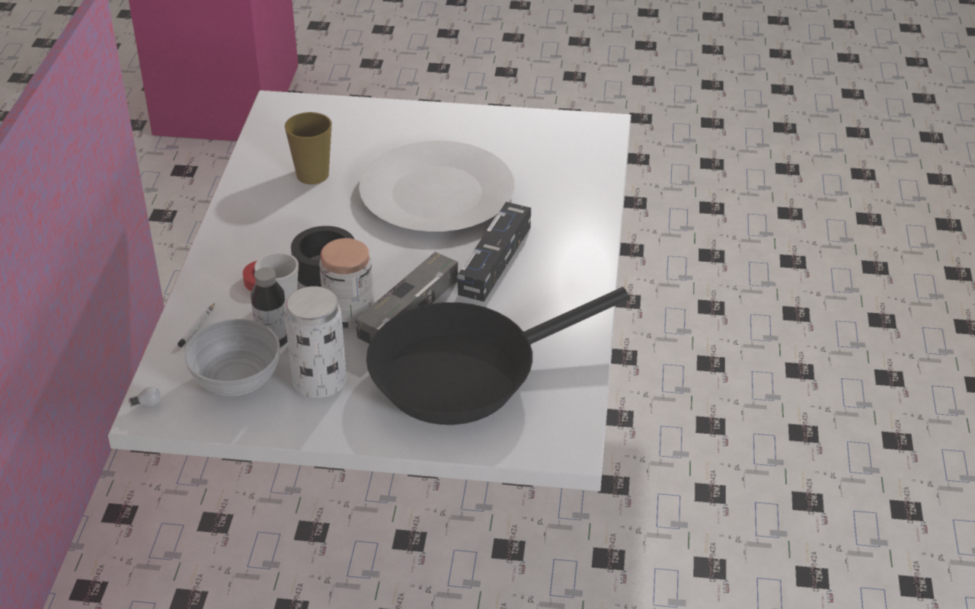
Input: In this image, which is closer: the plate near <436, 186> or the jar near <348, 277>?
Output: jar
Input: Where along the depth axis is the surface at <315, 293>, counting from the camera? (Unit: m) Digits only.
Output: 2.08
Input: Report the depth value at the bottle near <270, 303>. (Unit: m) Digits only.
Output: 2.16
Input: From the camera, how far is the surface at <541, 336>? (Unit: m) Digits only.
Output: 2.18
Input: Please estimate how far the jar near <348, 277> lies from the surface at <315, 293>. (Unit: m) Digits only.
Output: 0.11
Input: Could you figure out which of the surface at <342, 65> and the surface at <210, 462> is farther away?
Output: surface at <342, 65>
Input: The surface at <397, 550> or the surface at <485, 336>: which one is nearer the camera?
Output: surface at <485, 336>
Input: What depth does the camera see the surface at <345, 16> at? (Unit: m) Digits only.
Output: 4.19
